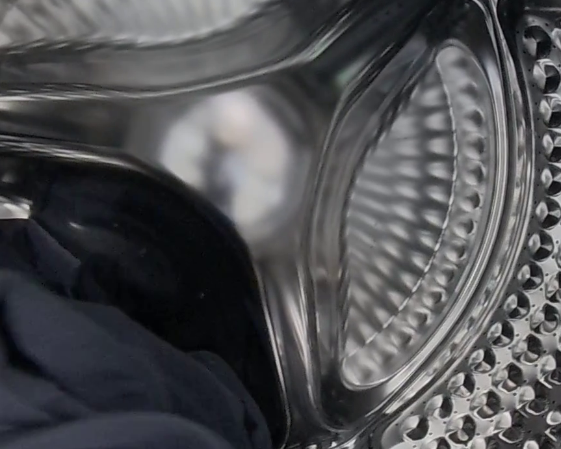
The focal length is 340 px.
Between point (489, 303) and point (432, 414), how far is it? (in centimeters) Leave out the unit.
10.0
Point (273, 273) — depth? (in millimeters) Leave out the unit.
206
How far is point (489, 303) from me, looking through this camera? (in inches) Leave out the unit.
10.0
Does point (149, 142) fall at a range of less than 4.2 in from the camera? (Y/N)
N
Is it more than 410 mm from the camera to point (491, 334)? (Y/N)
N
